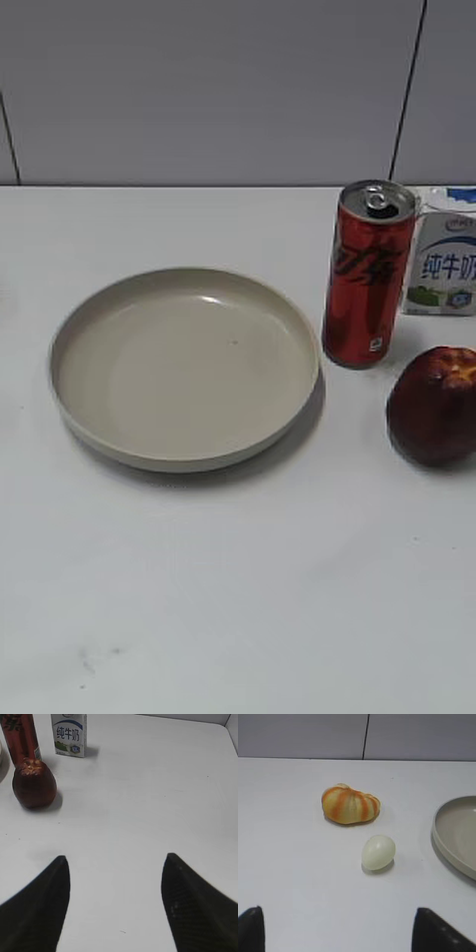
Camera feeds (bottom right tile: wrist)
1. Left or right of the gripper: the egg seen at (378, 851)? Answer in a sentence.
Relative to the gripper, the egg seen at (378, 851) is on the right.
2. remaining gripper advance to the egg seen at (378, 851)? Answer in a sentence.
Ignoring sideways offset, the egg seen at (378, 851) is ahead of the fingertips along the tool axis by 31.1 centimeters.
